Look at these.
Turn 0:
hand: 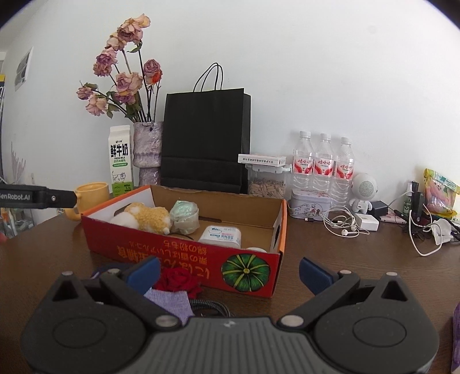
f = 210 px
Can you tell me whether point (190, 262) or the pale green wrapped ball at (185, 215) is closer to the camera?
point (190, 262)
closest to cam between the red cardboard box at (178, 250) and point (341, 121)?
the red cardboard box at (178, 250)
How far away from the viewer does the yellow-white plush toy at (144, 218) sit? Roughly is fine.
38 cm
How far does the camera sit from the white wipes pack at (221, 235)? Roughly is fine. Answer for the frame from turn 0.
33 cm
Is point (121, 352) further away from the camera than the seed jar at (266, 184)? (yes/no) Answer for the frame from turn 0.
no
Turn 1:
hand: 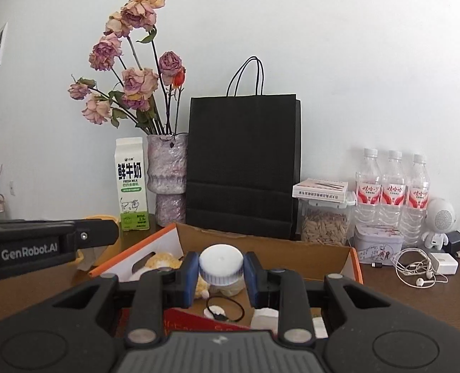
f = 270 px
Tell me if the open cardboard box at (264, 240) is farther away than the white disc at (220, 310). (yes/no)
yes
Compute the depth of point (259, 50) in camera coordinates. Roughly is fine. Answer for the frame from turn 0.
55 cm
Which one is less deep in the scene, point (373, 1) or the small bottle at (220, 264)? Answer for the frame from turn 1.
the small bottle at (220, 264)
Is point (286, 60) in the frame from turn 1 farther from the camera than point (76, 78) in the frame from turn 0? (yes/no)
no
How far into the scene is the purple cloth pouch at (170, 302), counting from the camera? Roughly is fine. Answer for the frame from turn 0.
20 cm
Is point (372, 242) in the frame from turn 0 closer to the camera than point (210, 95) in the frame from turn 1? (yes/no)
yes
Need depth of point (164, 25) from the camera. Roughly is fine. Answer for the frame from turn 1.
69 cm
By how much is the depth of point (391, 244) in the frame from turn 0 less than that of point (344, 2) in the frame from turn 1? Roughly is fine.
11 cm
